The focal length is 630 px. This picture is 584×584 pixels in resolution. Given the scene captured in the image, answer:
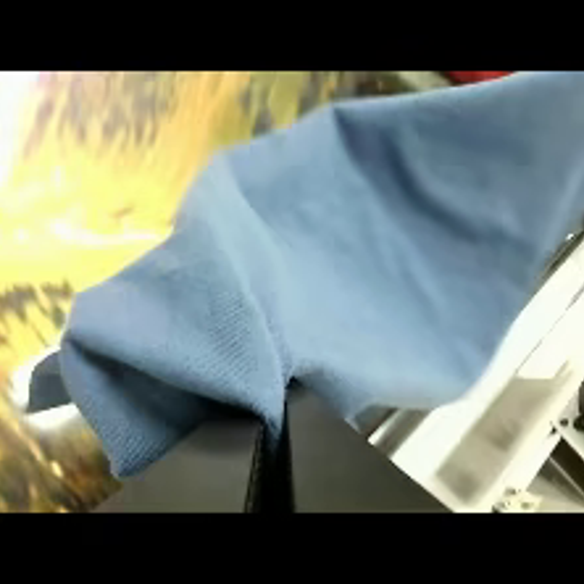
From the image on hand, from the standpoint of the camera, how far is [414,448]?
0.621 meters

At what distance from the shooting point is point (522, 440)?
66.2cm

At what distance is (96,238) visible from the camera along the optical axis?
0.593 meters

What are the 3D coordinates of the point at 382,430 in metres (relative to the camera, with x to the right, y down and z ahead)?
(0.090, 0.137, 0.626)

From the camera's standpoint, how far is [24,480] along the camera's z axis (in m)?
0.495

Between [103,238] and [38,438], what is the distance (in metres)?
0.194

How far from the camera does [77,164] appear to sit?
0.617 metres

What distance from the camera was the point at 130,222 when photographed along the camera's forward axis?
612 millimetres

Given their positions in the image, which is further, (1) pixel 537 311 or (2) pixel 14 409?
(1) pixel 537 311

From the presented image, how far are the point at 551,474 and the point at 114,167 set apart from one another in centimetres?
54.3

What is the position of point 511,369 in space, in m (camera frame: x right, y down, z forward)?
(0.240, 0.085, 0.697)

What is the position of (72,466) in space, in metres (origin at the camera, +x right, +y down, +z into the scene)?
(-0.180, 0.144, 0.510)

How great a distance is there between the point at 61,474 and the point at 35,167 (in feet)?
0.954

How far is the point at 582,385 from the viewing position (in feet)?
2.316

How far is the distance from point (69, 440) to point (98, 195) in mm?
237

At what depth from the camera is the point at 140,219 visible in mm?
616

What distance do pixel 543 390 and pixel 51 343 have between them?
0.512 metres

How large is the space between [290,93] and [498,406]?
1.383 ft

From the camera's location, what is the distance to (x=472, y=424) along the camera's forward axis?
652mm
